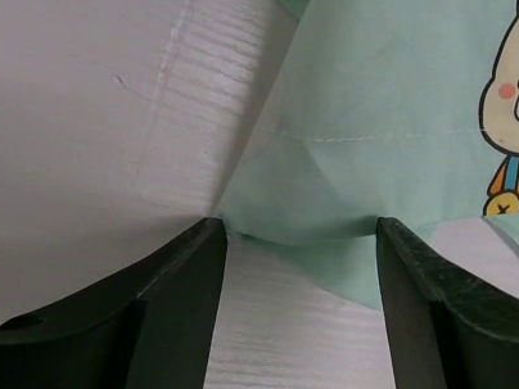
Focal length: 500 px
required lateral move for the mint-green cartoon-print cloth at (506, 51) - Right.
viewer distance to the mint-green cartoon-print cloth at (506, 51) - 14.4cm.
